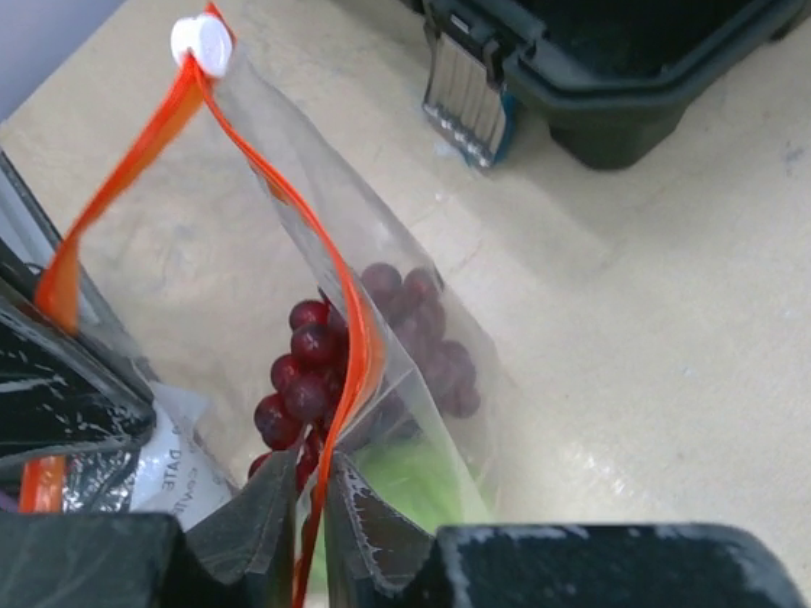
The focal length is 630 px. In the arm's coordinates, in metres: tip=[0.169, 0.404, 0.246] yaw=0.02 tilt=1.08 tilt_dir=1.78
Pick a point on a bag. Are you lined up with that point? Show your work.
Bag: at (245, 238)
Spot straight below the gripper: (449, 472)
Gap right in the image ~ -0.130 m
Gap up in the image ~ 0.162 m
Image right, in the arm's axes = (cos(yaw), sin(yaw)) = (cos(0.02), sin(0.02)) = (1.000, 0.020)
Image up, in the arm's axes = (-sin(yaw), cos(yaw)) = (-0.020, 1.000)
Move = gap right * image right + gap up * image up = -0.130 * (1.000, 0.020) + 0.162 * (-0.020, 1.000) = (-0.133, 0.159) m
New position = tip + move = (0.169, 0.404) + (-0.133, 0.159) = (0.036, 0.563) m
Length of the move = sqrt((-0.133)**2 + 0.159**2) = 0.207 m
Lined up (within 0.02 m)? 0.207 >= 0.02, so no
